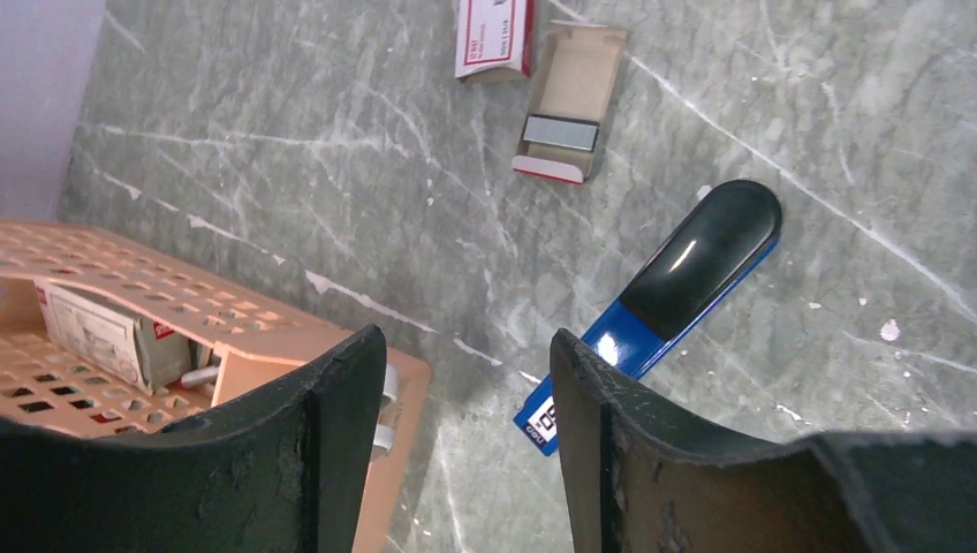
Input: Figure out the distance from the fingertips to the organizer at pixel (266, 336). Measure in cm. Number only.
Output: 14.7
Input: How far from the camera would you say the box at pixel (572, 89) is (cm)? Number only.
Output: 25.6
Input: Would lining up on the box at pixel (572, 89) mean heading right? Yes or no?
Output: yes
